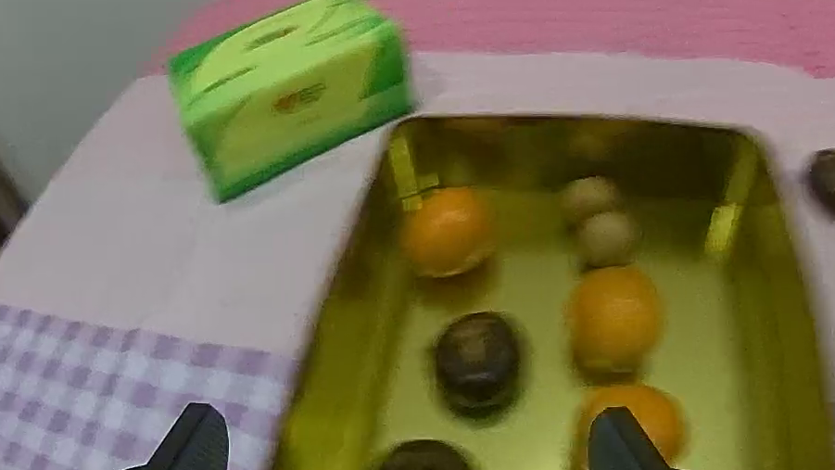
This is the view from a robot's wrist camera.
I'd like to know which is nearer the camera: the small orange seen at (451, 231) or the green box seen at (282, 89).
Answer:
small orange
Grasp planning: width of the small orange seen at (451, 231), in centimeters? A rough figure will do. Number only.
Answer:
4
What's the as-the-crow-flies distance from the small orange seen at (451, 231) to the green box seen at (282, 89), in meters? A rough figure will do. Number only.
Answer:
0.13
